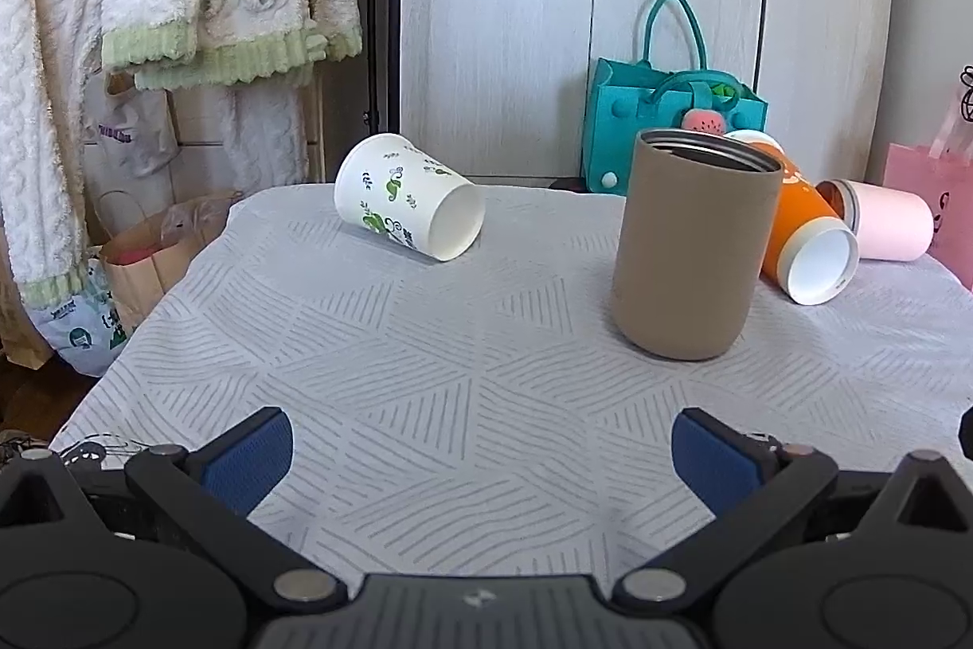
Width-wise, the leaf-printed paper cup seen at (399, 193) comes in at 5.8 cm.
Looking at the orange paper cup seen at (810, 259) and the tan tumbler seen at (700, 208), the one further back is the orange paper cup.
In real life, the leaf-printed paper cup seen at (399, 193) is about 9.8 cm long.
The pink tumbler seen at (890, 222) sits 38.8 cm from the camera.
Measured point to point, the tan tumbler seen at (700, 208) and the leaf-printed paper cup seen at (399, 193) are 18.4 cm apart.
